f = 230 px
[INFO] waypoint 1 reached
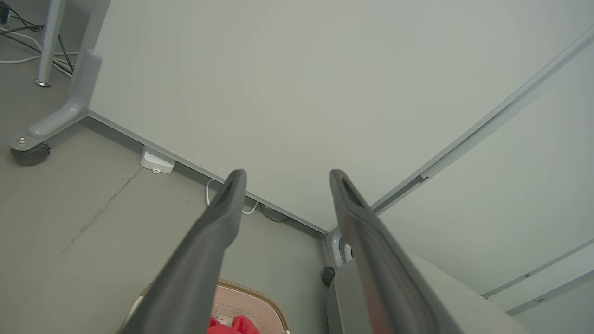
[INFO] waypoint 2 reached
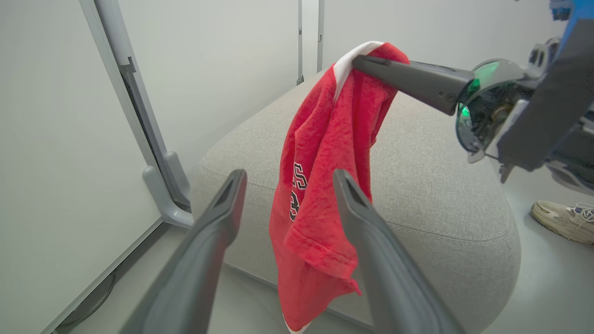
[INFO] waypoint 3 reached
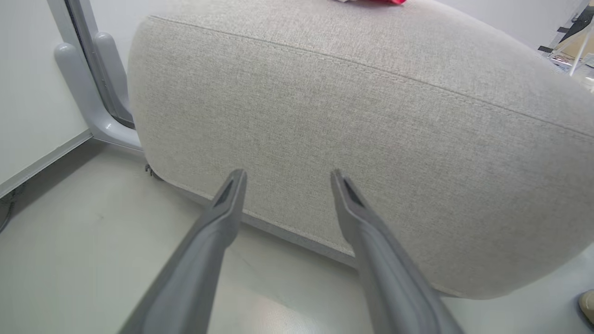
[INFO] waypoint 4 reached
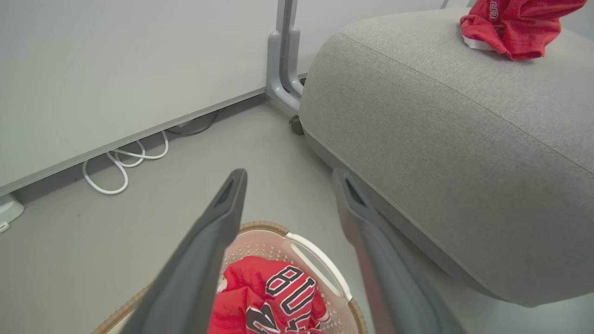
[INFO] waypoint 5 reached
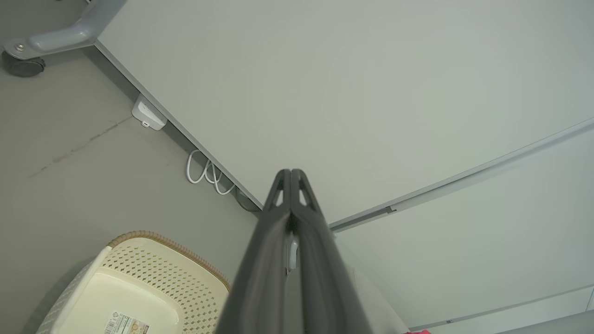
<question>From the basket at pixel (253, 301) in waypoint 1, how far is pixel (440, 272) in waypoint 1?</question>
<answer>That's roughly 558 millimeters.</answer>
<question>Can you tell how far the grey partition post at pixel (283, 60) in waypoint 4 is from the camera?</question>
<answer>About 708 millimeters from the camera.</answer>
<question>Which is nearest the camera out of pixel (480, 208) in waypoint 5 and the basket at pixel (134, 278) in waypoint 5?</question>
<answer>The basket at pixel (134, 278) in waypoint 5 sits closer.</answer>
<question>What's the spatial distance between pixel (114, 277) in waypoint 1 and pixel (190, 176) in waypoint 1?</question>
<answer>Approximately 375 millimeters.</answer>
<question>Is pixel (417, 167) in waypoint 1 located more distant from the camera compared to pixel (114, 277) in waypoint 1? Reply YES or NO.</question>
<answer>YES.</answer>
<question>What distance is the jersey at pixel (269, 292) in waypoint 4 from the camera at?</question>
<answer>Roughly 281 millimeters from the viewpoint.</answer>
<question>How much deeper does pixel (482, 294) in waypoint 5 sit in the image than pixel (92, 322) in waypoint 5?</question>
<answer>Looks like 819 millimeters.</answer>
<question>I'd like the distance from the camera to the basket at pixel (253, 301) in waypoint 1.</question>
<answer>I'd estimate 471 millimeters.</answer>
